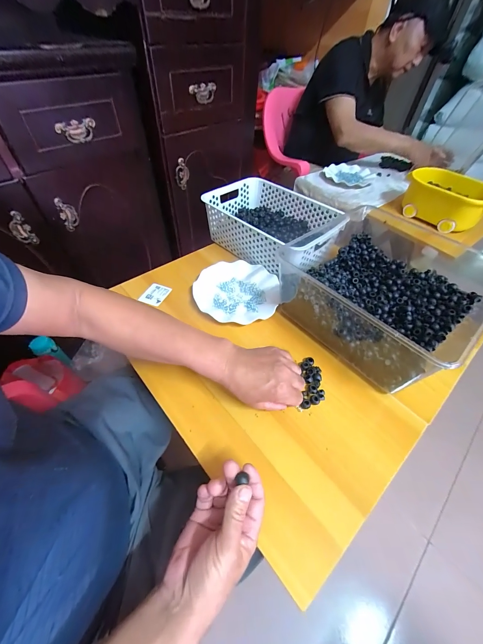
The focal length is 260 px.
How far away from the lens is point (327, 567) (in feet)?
0.960

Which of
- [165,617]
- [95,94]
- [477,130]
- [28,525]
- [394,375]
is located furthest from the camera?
[477,130]

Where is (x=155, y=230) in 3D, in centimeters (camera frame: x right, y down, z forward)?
(-27.0, -28.6, 81.7)

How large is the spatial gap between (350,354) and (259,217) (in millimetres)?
451

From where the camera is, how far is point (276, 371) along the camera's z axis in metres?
0.351

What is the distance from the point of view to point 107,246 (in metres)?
0.791

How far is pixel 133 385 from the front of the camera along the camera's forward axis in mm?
512

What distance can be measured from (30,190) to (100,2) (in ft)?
1.290

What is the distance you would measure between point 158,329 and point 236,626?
0.761 metres

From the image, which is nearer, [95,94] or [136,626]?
[136,626]

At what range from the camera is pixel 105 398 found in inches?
18.63

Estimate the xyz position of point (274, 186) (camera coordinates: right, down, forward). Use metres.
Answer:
(0.086, -0.355, 0.682)

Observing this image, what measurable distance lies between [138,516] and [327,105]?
1436mm

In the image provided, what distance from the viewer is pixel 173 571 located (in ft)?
0.845

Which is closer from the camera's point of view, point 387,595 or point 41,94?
point 41,94

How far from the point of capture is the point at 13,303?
268 millimetres

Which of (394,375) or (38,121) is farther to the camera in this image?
(38,121)

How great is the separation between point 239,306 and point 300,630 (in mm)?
767

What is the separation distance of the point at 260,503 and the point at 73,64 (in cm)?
85.2

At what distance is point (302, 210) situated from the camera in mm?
672

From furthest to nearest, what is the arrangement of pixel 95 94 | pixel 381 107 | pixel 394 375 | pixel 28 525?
pixel 381 107 > pixel 95 94 > pixel 394 375 > pixel 28 525

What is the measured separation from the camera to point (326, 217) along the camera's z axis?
0.630m

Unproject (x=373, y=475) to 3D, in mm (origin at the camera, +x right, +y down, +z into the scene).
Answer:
(179, 208, 353)
